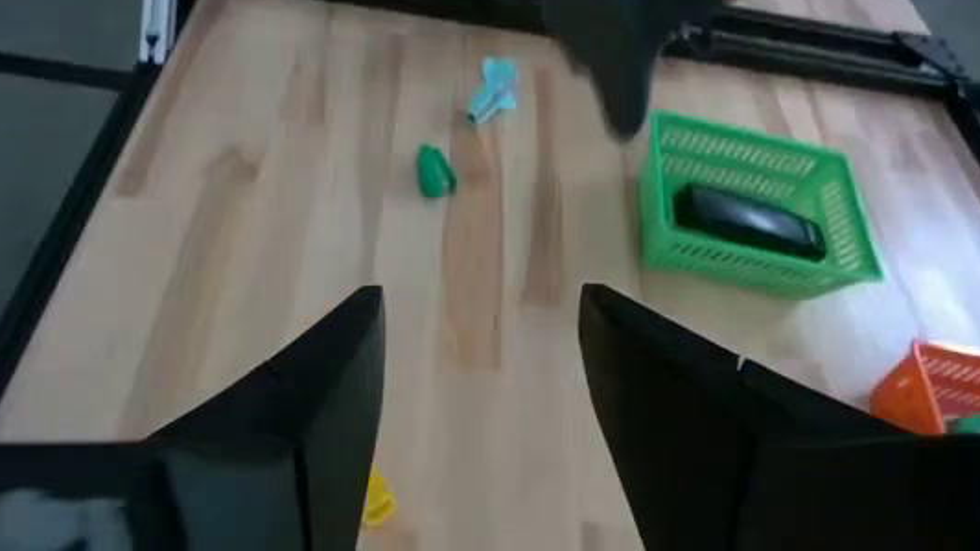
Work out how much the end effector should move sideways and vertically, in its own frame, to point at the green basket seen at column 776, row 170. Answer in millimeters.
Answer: right: 249 mm and down: 71 mm
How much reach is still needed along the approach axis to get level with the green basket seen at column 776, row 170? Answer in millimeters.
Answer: 347 mm
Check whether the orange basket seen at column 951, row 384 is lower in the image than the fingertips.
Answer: yes
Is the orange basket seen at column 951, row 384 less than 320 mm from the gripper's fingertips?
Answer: no
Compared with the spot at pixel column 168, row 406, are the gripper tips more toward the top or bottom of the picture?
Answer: top
